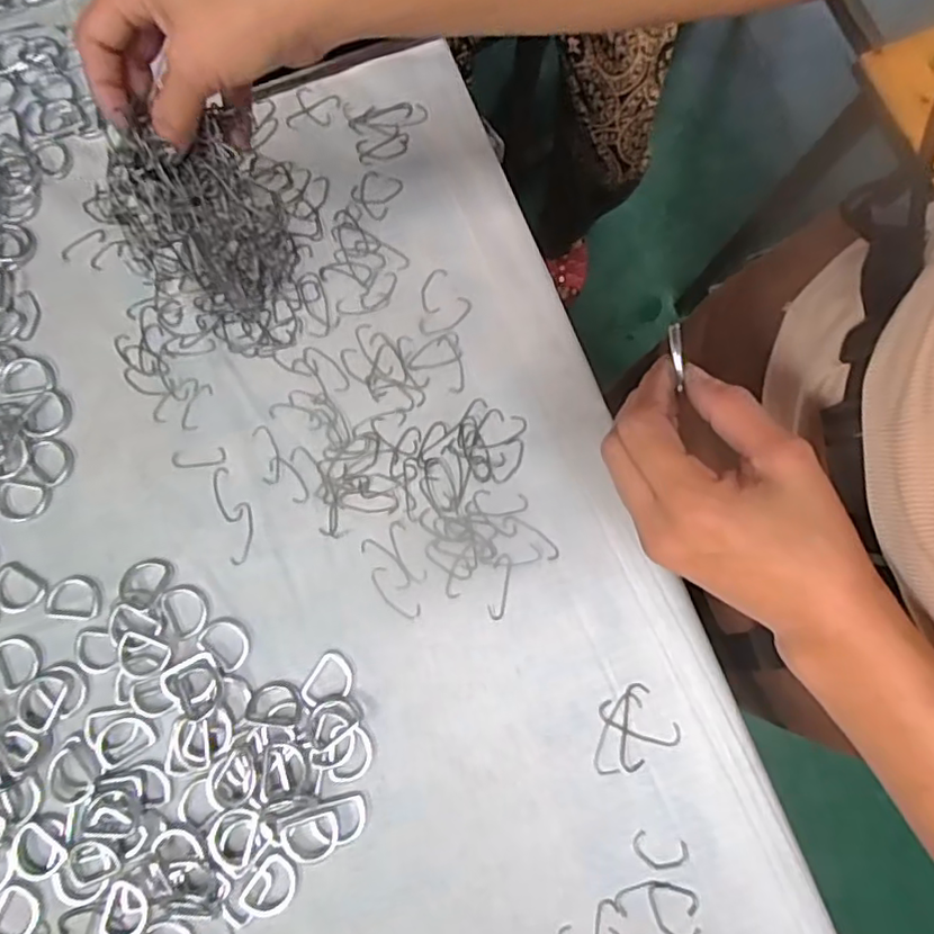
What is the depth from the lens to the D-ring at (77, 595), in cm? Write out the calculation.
Edge pixels: (46, 598), (102, 598)
True size across the line of sight ≈ 3.5 cm
Apparent size = 102 - 46 = 56 px
Focal length ≈ 670 px
Distance from the camera = focal length · true size / apparent size = 670 · 3.5 / 56 = 41.9 cm
